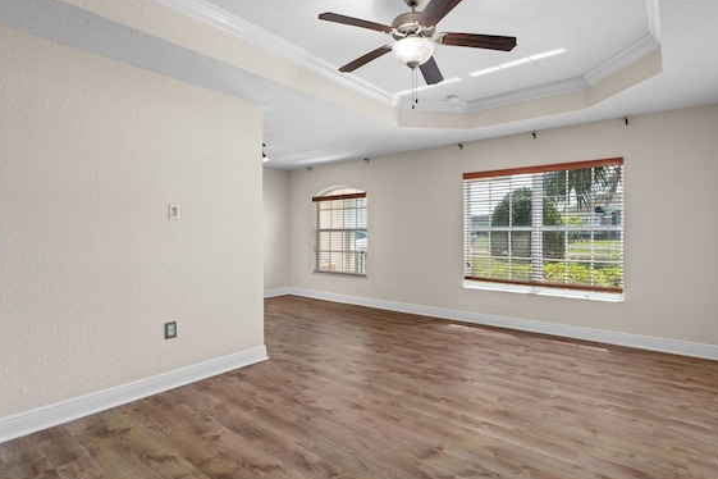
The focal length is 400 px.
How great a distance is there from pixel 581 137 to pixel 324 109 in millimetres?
2941

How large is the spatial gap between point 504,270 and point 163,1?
4495 mm

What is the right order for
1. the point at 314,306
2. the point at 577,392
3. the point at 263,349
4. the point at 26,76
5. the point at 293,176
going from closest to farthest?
the point at 26,76
the point at 577,392
the point at 263,349
the point at 314,306
the point at 293,176

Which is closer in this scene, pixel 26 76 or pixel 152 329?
pixel 26 76

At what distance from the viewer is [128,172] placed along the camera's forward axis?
3.02 m

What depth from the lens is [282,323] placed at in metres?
5.44

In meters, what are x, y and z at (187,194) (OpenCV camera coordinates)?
(-1.42, -0.38, 3.38)

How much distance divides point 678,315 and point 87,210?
5248 mm

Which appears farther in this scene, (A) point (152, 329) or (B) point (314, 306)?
(B) point (314, 306)

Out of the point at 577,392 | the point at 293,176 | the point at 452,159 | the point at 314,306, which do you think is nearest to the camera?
the point at 577,392

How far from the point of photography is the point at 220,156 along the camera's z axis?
3601 millimetres

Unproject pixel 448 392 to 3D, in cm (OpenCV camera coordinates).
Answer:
(69, 116, 305)

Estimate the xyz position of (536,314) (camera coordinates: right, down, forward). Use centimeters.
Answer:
(217, 91, 480)

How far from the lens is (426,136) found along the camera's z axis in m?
5.10

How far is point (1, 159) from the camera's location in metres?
2.45

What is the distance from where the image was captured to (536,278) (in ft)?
15.9

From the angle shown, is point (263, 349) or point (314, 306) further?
point (314, 306)

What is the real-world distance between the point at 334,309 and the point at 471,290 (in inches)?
86.8

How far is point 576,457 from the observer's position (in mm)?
2139

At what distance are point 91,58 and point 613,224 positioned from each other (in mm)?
4977

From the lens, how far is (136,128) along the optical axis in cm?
305

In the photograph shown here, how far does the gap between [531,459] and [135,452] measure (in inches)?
85.9

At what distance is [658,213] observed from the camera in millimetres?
3957
